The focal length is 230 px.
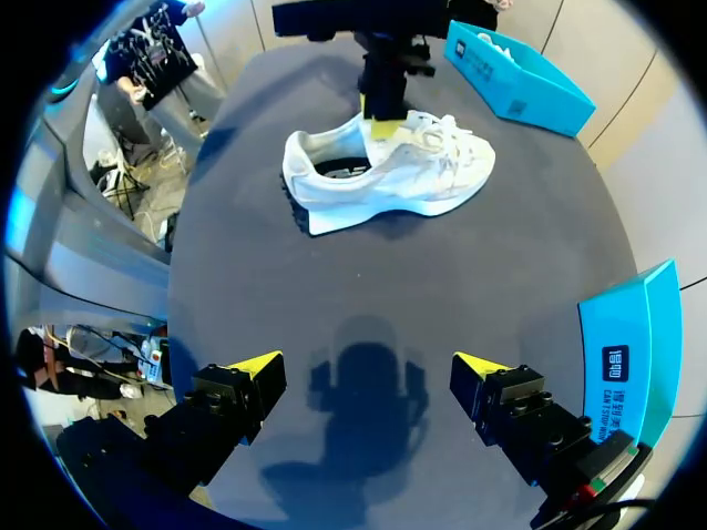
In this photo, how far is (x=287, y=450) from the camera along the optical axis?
8.42 inches

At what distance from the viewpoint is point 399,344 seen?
0.249m

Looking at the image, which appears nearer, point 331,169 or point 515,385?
point 515,385

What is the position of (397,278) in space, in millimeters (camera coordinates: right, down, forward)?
(52, 16, 272)

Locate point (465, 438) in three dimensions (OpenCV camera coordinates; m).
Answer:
(0.135, 0.215, 0.204)

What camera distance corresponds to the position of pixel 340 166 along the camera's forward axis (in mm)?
273

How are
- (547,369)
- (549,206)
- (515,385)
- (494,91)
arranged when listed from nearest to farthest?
1. (515,385)
2. (547,369)
3. (549,206)
4. (494,91)

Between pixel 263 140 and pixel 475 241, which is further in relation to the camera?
pixel 263 140

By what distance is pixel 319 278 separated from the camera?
0.911 feet

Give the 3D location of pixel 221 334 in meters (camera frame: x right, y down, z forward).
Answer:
(-0.177, 0.089, 0.263)

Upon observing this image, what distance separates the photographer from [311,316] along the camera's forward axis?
26.5cm

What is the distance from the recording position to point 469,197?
0.984 ft

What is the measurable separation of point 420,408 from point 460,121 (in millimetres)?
482

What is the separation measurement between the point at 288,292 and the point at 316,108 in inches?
14.12

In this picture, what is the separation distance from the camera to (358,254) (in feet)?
0.932

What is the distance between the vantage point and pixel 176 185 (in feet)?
4.515

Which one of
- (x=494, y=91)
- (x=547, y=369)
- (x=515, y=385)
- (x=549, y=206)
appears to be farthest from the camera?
(x=494, y=91)

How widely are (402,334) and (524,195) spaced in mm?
303

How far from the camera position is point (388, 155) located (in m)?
0.203

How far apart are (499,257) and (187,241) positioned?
1.544ft

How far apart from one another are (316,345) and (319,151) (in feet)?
0.744

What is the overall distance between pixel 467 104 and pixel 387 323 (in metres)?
0.478

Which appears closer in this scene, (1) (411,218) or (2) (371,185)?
(2) (371,185)
